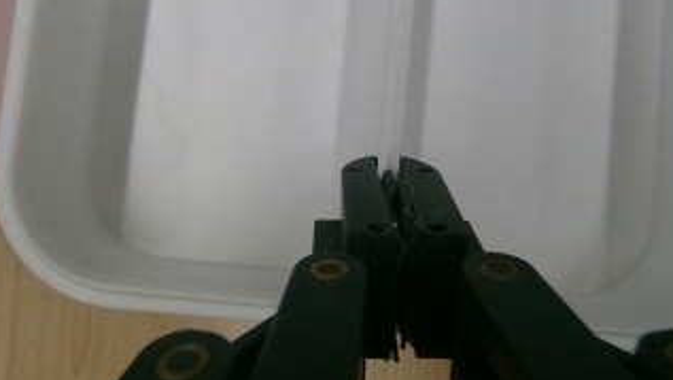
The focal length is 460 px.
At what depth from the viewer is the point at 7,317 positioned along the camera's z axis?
301mm

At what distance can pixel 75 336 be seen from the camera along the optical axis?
29.6 centimetres

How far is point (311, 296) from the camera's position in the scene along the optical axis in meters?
0.068

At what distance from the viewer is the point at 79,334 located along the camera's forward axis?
11.66 inches

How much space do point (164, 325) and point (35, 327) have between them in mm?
88

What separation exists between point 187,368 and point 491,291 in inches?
1.70

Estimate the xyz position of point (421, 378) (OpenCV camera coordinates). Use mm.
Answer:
(51, 113, 279)

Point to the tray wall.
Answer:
[206,283]

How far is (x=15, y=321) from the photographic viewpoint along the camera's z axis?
300 millimetres

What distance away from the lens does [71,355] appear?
297mm

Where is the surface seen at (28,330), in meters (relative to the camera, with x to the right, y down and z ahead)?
(-0.199, 0.091, 0.299)

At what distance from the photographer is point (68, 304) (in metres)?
0.296

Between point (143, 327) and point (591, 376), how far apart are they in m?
0.290

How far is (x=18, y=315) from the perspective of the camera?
30.0cm
